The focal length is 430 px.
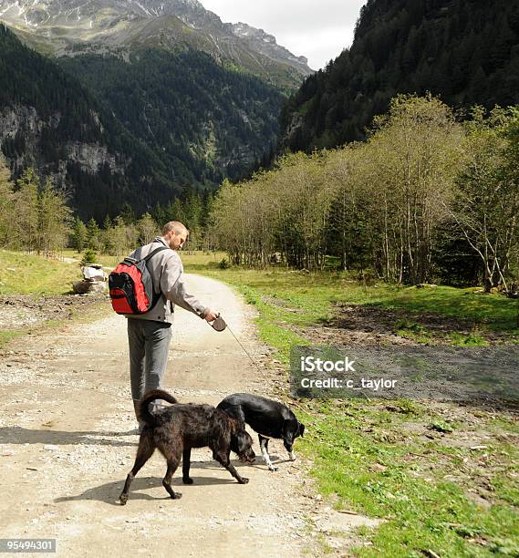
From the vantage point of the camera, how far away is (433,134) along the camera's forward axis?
33094 millimetres

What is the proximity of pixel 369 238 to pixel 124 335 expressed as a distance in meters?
34.9

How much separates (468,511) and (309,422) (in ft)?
11.0

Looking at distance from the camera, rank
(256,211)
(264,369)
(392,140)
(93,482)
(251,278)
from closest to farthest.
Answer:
(93,482) < (264,369) < (392,140) < (251,278) < (256,211)

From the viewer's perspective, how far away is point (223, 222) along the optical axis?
77750 millimetres

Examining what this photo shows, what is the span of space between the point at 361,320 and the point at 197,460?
1697 centimetres

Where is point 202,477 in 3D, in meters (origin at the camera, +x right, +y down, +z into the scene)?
(-0.77, 2.71, 5.82)

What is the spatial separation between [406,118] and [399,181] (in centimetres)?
492

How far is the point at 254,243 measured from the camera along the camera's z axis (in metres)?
74.1

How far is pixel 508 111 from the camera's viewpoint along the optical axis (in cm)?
3219

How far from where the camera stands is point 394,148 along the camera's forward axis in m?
34.8

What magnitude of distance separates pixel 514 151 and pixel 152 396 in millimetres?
22547

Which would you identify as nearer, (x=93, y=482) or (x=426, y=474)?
(x=93, y=482)

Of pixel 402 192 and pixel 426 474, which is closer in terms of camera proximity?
pixel 426 474

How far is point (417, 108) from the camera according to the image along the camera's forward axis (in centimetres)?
3344

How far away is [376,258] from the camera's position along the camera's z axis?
4750 cm

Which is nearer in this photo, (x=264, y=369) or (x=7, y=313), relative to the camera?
(x=264, y=369)

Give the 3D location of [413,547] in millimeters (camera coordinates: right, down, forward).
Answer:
(1615, 2814, 4461)

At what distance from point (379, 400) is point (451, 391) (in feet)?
7.18

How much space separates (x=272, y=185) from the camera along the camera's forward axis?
60781 millimetres

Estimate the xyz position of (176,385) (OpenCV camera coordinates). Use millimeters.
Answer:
(-2009, 2571, 10305)

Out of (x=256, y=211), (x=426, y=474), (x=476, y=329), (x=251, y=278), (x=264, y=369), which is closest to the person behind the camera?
(x=426, y=474)

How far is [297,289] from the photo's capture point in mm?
37688
